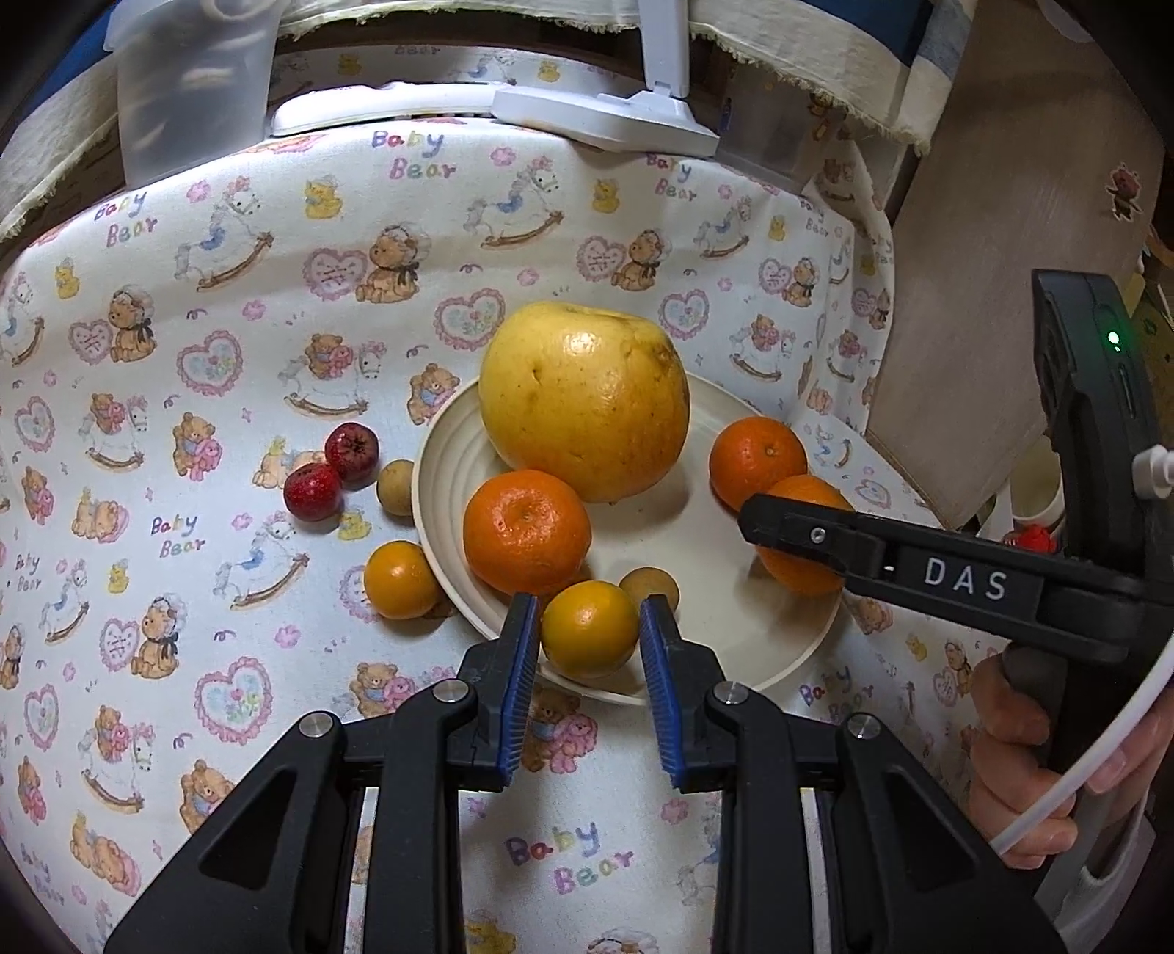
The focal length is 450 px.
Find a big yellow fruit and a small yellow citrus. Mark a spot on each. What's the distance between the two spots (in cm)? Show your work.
Big yellow fruit: at (585, 392), depth ≈ 15.5 cm
Small yellow citrus: at (588, 624), depth ≈ 11.6 cm
Offset across the image ≈ 7.0 cm
Depth offset = 15.5 - 11.6 = 3.9 cm
Total distance = sqrt(offset across the image^2 + depth offset^2) = sqrt(7.0^2 + 3.9^2) = 8.0 cm
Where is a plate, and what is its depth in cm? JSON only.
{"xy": [756, 624], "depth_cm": 17.6}
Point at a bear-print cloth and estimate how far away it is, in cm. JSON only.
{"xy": [218, 336], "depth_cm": 14.3}
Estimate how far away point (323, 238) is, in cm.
14.2
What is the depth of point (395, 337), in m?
0.192
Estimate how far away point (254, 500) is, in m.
0.169
